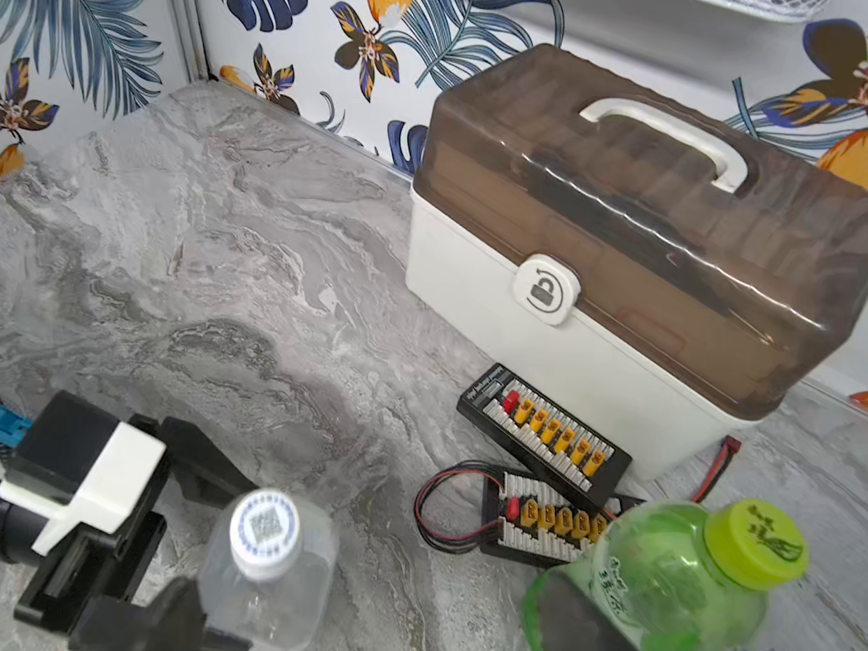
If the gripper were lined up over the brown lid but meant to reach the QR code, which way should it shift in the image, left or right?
Left
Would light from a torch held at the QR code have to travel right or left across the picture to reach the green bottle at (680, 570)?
Right
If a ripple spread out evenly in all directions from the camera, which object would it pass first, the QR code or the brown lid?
The QR code
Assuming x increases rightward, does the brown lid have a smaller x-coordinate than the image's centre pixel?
No
